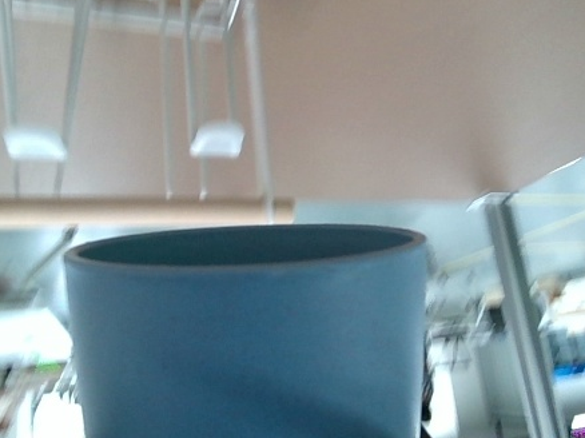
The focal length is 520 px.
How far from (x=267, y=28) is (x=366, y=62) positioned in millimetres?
101

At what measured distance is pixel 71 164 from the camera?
568 millimetres

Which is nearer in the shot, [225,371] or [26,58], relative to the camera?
[225,371]

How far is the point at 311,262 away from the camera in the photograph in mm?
84

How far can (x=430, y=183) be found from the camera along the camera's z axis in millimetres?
776

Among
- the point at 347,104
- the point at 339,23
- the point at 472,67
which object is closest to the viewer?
the point at 339,23

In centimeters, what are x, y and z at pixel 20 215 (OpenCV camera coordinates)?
(-11.6, -0.1, 22.2)

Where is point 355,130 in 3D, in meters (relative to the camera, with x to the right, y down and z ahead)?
(0.070, -0.098, 0.569)

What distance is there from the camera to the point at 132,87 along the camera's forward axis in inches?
17.19

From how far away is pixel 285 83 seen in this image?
18.14 inches

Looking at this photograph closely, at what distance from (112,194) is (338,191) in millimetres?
315

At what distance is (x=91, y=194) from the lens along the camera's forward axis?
65.7 cm

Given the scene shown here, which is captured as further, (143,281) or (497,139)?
(497,139)

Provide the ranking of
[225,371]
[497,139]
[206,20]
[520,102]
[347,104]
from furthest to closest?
[497,139] → [520,102] → [347,104] → [206,20] → [225,371]

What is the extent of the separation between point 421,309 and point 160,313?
5.1 centimetres

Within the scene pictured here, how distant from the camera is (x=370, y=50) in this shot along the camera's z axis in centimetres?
42.5

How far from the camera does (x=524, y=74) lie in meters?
0.489

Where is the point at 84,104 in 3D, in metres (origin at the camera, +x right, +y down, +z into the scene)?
(-0.181, -0.100, 0.454)

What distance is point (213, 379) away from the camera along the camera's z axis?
3.29 inches

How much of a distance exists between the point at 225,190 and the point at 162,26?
35.4 centimetres

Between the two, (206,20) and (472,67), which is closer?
(206,20)

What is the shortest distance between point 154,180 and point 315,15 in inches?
13.36

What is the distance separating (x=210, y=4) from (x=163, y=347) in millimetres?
315
